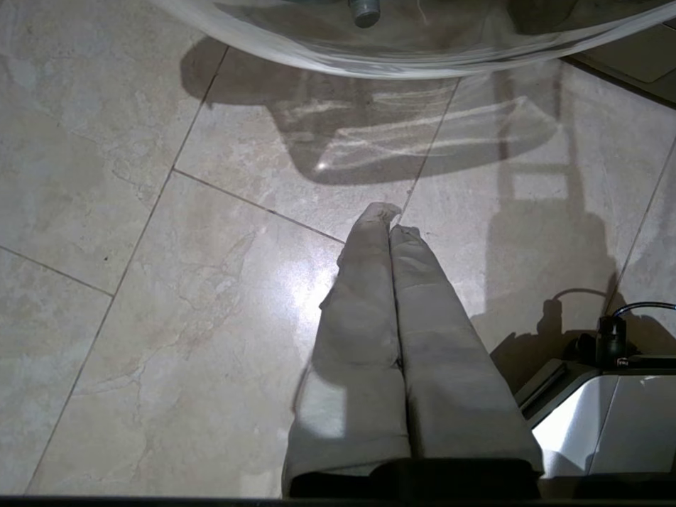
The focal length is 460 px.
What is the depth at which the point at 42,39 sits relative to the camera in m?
0.731

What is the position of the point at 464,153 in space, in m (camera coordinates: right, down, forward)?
(0.192, -0.153, 0.707)

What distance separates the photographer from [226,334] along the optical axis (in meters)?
0.698

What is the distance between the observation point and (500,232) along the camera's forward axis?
2.294 feet

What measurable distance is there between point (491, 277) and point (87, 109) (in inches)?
26.59

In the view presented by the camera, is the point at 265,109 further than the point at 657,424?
Yes

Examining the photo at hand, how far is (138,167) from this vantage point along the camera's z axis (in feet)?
2.349

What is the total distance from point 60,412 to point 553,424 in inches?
26.88

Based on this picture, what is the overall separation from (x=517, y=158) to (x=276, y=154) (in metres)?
0.370

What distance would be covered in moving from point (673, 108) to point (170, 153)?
2.561ft

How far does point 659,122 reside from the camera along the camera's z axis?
70.6 cm

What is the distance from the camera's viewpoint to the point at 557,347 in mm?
687

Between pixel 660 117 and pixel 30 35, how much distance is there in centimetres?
99.2

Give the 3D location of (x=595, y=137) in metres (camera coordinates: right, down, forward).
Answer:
(0.396, -0.179, 0.706)

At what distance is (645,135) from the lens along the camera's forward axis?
2.313 feet

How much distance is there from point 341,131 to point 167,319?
15.40 inches

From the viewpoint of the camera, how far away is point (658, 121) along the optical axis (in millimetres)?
706

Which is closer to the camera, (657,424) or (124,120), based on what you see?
(657,424)

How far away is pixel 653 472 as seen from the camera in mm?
427

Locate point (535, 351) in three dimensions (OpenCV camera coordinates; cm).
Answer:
(29.5, 14.8, 68.7)

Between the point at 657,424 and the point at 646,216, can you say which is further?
the point at 646,216
